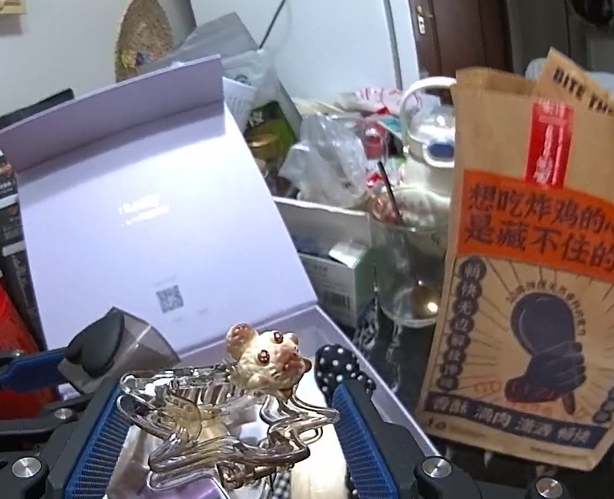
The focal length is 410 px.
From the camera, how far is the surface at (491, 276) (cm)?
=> 19.8 centimeters.
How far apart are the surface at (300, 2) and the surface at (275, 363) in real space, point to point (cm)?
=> 91.1 centimeters.
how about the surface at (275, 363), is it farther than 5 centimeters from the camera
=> Yes.
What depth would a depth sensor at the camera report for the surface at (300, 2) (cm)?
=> 80.1 centimeters.
